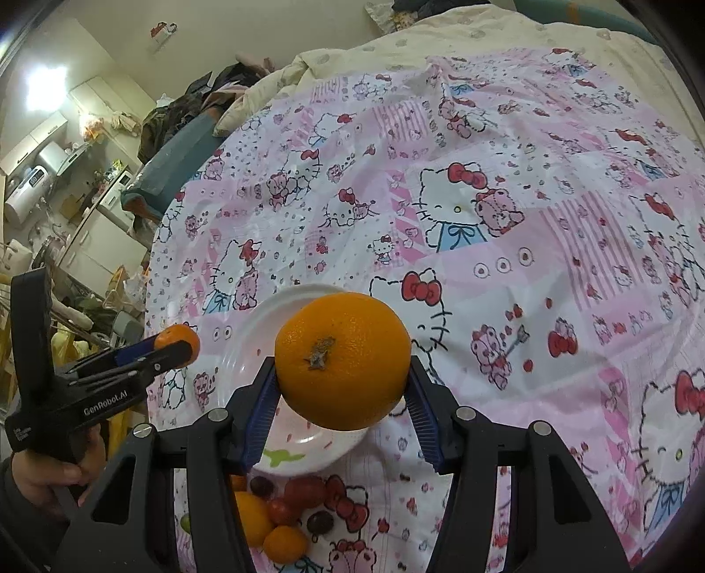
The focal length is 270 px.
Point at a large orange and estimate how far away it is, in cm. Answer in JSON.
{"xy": [343, 351], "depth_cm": 9.8}
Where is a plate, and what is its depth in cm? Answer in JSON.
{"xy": [297, 448], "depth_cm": 22.0}
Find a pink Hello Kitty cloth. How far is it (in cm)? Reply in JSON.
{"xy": [510, 199], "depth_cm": 22.6}
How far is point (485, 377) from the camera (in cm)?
18.6
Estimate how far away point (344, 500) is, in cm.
18.4
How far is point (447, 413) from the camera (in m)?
0.073
